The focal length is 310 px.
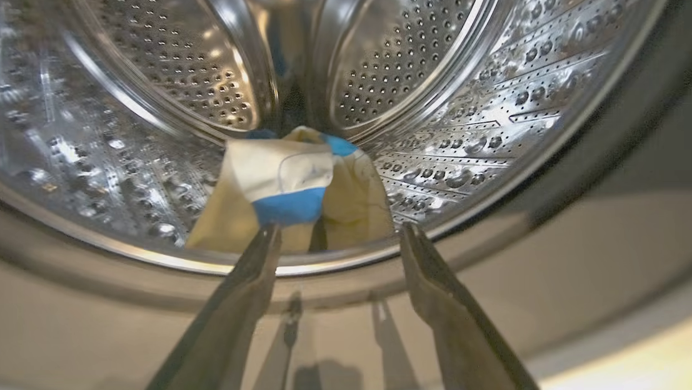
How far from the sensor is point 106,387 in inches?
4.54

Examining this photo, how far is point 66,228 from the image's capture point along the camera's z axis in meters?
0.15

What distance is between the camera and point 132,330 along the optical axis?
0.14m

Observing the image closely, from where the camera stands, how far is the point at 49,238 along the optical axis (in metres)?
0.15

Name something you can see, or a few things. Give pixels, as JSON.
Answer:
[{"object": "garment", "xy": [284, 184]}, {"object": "drum", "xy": [474, 95]}]

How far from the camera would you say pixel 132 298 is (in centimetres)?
14.9

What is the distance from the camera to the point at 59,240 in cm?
15.0

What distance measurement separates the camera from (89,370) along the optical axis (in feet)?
0.39

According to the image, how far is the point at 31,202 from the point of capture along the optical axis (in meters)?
0.15
